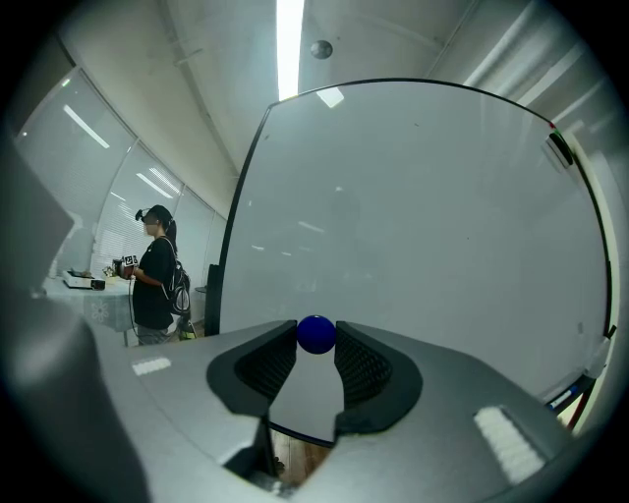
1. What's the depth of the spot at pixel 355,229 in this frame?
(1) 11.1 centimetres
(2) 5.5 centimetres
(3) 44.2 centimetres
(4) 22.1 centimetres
(4)
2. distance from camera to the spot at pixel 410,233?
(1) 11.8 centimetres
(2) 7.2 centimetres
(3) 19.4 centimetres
(3)
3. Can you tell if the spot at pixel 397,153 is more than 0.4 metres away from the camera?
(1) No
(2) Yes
(1)
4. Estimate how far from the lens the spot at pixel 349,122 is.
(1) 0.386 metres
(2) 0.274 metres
(2)
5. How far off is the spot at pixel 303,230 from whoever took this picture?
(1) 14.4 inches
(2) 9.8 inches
(2)
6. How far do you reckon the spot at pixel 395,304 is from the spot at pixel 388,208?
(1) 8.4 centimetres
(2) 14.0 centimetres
(2)
